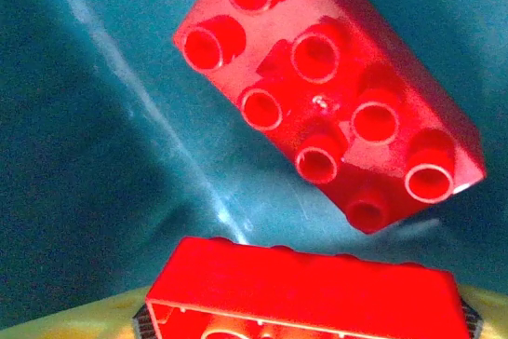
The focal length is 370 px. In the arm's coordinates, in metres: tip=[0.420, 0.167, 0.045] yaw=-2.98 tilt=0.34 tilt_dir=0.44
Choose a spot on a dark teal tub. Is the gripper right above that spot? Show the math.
Dark teal tub: at (84, 126)
Going straight down, the gripper lands at: (304, 302)
Offset right in the image ≈ -0.067 m
Offset up in the image ≈ 0.036 m
Image right, in the arm's axes = (cos(yaw), sin(yaw)) = (cos(-2.98), sin(-2.98)) = (-0.987, -0.161)
Image up, in the arm's axes = (-sin(yaw), cos(yaw)) = (0.161, -0.987)
Move = offset right * image right + offset up * image up = -0.067 * (-0.987, -0.161) + 0.036 * (0.161, -0.987) = (0.072, -0.025) m
Goal = tip + move = (0.420, 0.167) + (0.072, -0.025) = (0.492, 0.142) m
Length of the move = sqrt(0.072^2 + (-0.025)^2) = 0.076 m
Lined up (within 0.02 m)? 0.076 >= 0.02, so no
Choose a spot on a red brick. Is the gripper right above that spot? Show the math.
Red brick: at (307, 307)
Going straight down, the gripper lands at: (304, 302)
Offset right in the image ≈ 0.005 m
Offset up in the image ≈ 0.018 m
Image right, in the arm's axes = (cos(yaw), sin(yaw)) = (cos(-2.98), sin(-2.98)) = (-0.987, -0.161)
Image up, in the arm's axes = (-sin(yaw), cos(yaw)) = (0.161, -0.987)
Move = offset right * image right + offset up * image up = 0.005 * (-0.987, -0.161) + 0.018 * (0.161, -0.987) = (-0.002, -0.019) m
Goal = tip + move = (0.420, 0.167) + (-0.002, -0.019) = (0.418, 0.148) m
Length of the move = sqrt((-0.002)^2 + (-0.019)^2) = 0.019 m
Lined up (within 0.02 m)? 0.019 < 0.02, so yes
